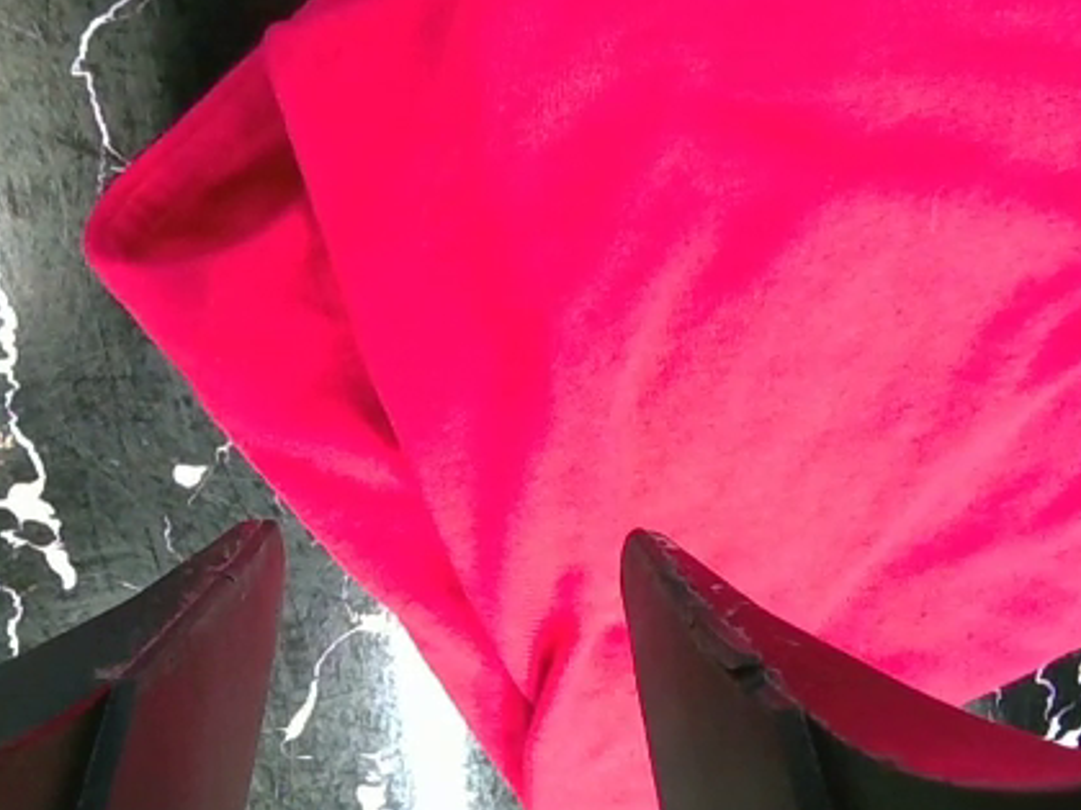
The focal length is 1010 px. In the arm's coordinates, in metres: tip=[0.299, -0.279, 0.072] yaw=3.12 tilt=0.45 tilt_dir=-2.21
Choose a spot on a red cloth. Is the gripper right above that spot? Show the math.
Red cloth: at (812, 219)
Spot straight below the gripper: (400, 437)
Gap right in the image ≈ 0.075 m
Gap up in the image ≈ 0.036 m
Image right, in the arm's axes = (cos(yaw), sin(yaw)) = (cos(3.12), sin(3.12)) = (-1.000, 0.022)
Image up, in the arm's axes = (-sin(yaw), cos(yaw)) = (-0.022, -1.000)
Move = gap right × image right + gap up × image up = 0.075 × (-1.000, 0.022) + 0.036 × (-0.022, -1.000) = (-0.076, -0.034) m
Goal = tip + move = (0.299, -0.279) + (-0.076, -0.034) = (0.223, -0.313) m
Length of the move = √((-0.076)² + (-0.034)²) = 0.083 m
Lined up (within 0.02 m)? 0.083 ≥ 0.02, so no
